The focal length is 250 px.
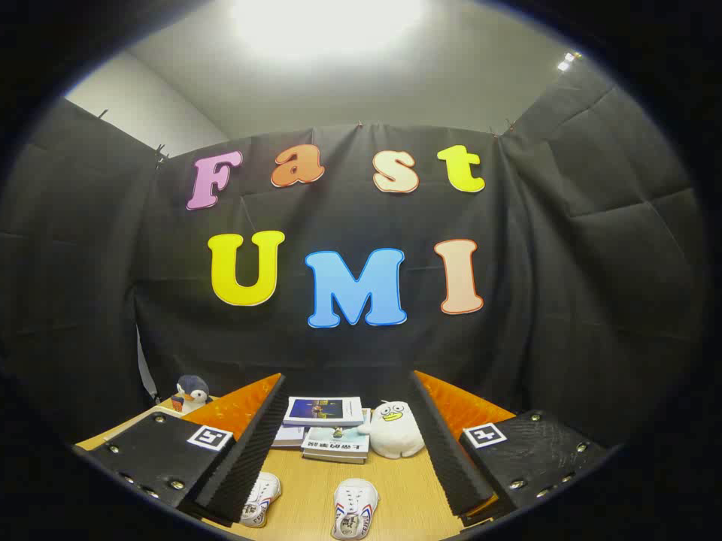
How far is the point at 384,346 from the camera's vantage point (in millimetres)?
872

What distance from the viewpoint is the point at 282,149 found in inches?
40.66

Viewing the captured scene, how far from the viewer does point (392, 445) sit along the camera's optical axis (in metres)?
0.45

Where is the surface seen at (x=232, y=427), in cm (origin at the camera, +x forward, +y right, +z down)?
(7.2, -5.3, 7.5)

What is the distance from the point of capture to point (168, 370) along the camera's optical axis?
0.85 meters

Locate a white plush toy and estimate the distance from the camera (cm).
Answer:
(395,430), 47.3 cm

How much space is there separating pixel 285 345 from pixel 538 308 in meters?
0.97

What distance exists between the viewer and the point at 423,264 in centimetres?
91.4

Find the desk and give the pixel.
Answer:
(401, 503)

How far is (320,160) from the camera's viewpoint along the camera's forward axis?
100.4 cm

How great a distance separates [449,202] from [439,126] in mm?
541

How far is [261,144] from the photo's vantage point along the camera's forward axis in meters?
1.04

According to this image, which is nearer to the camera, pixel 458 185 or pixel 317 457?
pixel 317 457

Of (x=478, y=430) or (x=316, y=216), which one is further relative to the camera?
(x=316, y=216)

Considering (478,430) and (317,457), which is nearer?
(478,430)

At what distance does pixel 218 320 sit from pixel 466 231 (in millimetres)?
1102

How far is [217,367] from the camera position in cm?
86.1

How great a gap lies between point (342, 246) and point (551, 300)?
32.09 inches

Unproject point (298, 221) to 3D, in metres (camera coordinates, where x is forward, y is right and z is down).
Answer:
(0.957, -0.251, -0.230)
